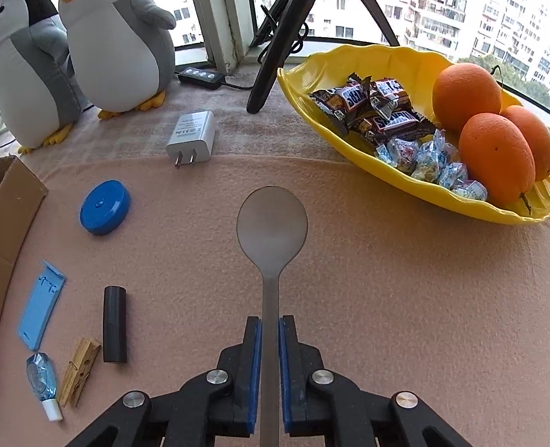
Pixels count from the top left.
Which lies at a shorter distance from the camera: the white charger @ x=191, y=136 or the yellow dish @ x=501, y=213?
The yellow dish.
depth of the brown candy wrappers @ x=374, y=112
About 20.4 cm.
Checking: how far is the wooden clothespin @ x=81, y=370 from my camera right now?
About 12.8 cm.
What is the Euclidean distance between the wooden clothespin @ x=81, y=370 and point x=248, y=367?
About 14.5 cm.
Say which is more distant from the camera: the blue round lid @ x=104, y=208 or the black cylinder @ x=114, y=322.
The blue round lid.
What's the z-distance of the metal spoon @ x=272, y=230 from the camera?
About 13.4 cm.
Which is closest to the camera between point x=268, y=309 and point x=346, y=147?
Point x=268, y=309.
